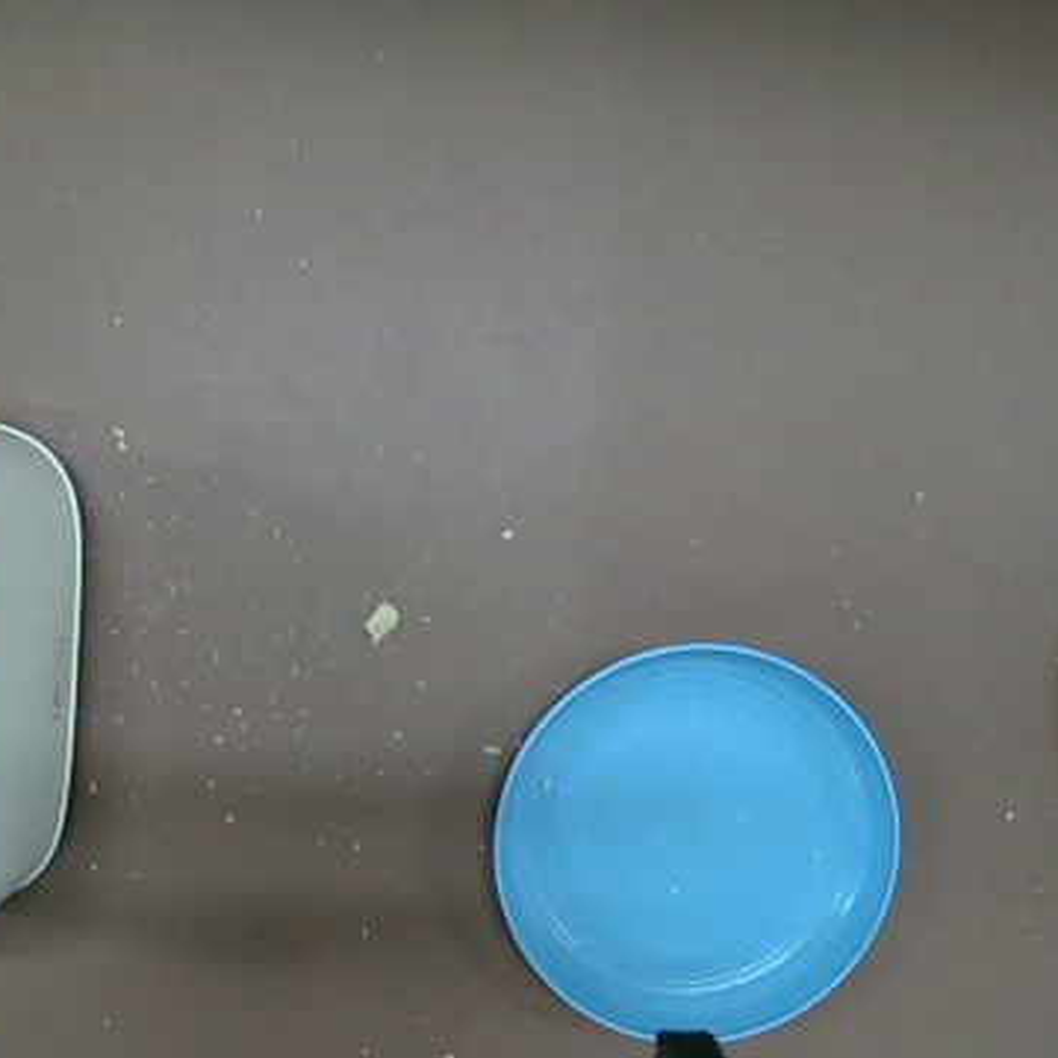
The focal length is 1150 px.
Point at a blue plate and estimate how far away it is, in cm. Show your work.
Position in the image: (699, 814)
Endpoints: (496, 842), (897, 842)
Size in pixels = 897 - 496 = 401 px
Physical size ≈ 19.5 cm
Depth = focal length · physical size / size in pixels = 1150 · 19.5 / 401 = 55.9 cm
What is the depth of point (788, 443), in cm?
56.0
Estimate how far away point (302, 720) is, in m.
0.57
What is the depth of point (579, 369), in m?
0.56
